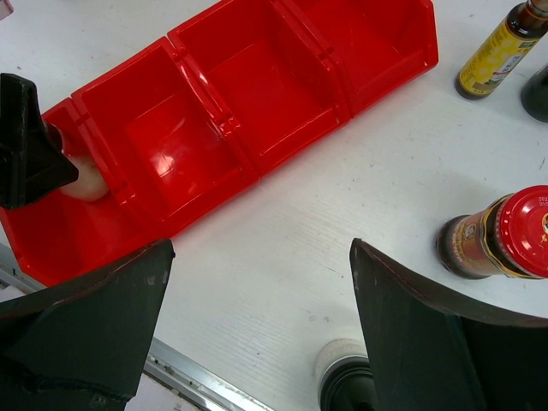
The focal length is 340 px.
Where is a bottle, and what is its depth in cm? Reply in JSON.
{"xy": [524, 26], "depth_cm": 29.0}
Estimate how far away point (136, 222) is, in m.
0.336
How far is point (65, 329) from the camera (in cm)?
7.4
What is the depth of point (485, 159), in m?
0.377
